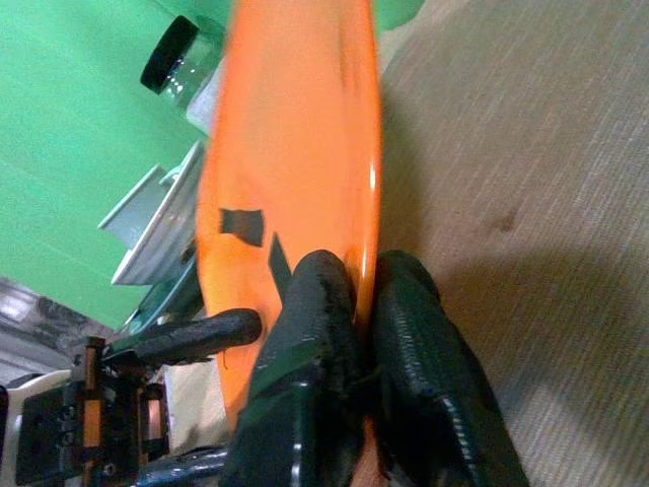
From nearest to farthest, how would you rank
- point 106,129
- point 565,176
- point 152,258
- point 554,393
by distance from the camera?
point 554,393 < point 565,176 < point 152,258 < point 106,129

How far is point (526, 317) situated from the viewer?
11.7 centimetres

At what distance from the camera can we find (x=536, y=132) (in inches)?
5.78

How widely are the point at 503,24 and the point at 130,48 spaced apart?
50.2cm

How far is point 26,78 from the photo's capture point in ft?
1.727

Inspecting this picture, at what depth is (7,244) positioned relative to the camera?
0.596 m

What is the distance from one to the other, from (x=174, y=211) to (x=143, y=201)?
0.041 m

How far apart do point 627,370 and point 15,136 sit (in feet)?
2.242

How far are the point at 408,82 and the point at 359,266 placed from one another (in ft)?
0.650

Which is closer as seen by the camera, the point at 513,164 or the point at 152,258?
the point at 513,164

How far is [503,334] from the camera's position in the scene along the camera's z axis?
11.9 centimetres

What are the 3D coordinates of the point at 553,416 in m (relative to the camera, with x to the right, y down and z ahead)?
(0.056, 0.043, 0.100)

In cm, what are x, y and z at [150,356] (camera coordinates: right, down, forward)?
(-7.4, 5.0, 17.4)

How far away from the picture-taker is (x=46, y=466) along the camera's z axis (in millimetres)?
167

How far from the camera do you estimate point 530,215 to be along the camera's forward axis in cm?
13.2

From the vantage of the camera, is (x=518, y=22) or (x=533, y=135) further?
(x=518, y=22)

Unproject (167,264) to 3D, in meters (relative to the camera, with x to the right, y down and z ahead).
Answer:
(-0.134, 0.021, 0.350)

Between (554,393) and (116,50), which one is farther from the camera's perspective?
(116,50)

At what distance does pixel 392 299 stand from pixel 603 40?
14.1 centimetres

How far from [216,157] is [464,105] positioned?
0.483 feet

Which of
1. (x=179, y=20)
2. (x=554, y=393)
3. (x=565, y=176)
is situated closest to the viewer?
(x=554, y=393)

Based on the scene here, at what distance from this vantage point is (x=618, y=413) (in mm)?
92

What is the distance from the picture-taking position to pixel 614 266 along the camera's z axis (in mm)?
107
